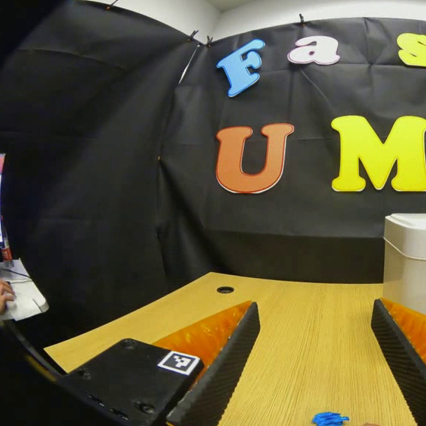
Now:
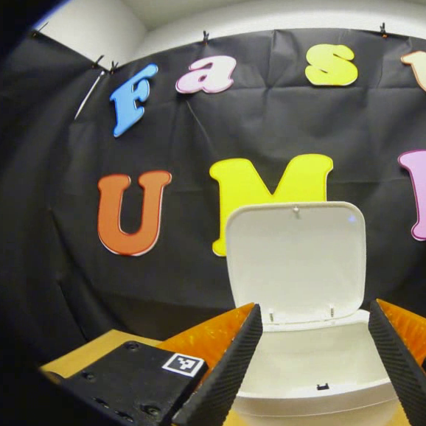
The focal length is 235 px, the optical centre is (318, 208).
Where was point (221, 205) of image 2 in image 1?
[342, 150]
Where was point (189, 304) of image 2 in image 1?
[305, 235]
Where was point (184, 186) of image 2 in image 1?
[306, 135]
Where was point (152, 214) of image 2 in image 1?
[276, 157]
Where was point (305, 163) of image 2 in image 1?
[407, 123]
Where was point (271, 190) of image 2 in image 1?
[382, 140]
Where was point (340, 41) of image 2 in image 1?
[421, 31]
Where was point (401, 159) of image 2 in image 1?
out of view
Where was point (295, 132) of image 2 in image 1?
[397, 99]
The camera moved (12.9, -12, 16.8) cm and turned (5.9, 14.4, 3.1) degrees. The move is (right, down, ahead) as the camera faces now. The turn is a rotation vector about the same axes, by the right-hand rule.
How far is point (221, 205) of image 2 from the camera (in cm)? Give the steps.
Match in image 1: (342, 150)
Lens distortion: too large to triangulate
Depth by eye ≈ 57.2 cm
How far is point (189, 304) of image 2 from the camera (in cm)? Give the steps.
Match in image 1: (305, 235)
Lens distortion: too large to triangulate
Depth by eye ≈ 51.0 cm
